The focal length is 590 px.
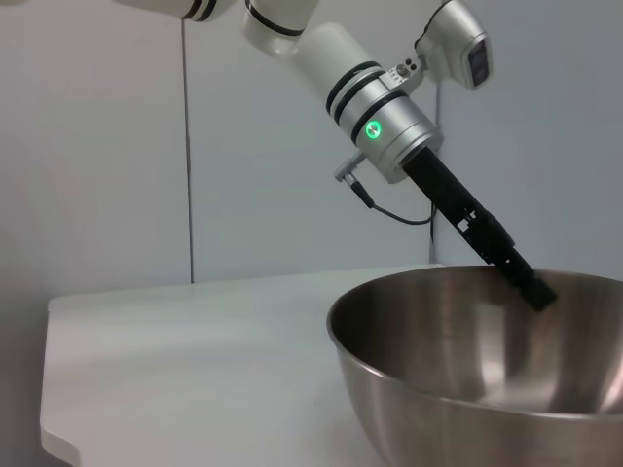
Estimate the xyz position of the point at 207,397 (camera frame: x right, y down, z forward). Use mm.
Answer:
(-87, 128, 465)

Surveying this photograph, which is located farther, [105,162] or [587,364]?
[105,162]

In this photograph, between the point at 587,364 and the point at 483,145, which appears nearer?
the point at 587,364

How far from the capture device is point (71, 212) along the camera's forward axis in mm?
768

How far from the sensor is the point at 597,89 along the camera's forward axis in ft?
2.23

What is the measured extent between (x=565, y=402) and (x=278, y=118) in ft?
1.89

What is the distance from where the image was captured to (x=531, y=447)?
9.69 inches

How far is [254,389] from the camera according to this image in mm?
482

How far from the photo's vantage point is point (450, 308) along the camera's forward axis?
44.3 cm

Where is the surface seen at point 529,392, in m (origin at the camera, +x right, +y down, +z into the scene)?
(0.148, 0.111, 0.416)

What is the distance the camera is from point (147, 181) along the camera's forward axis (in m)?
0.80

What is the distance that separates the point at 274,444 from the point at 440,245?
64.3cm

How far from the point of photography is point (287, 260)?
89.9 centimetres

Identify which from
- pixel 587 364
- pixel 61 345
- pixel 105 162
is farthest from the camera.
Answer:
pixel 105 162

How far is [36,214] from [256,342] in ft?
1.18

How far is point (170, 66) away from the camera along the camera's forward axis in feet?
2.58

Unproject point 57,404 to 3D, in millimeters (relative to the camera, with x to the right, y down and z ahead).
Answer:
(-197, 129, 451)

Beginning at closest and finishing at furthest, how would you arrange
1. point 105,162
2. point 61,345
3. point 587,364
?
1. point 587,364
2. point 61,345
3. point 105,162

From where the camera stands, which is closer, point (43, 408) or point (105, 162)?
point (43, 408)

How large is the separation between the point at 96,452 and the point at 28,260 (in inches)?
17.85

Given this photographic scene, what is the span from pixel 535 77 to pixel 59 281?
66.9 cm

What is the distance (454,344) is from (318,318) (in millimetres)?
268

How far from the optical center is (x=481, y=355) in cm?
43.5
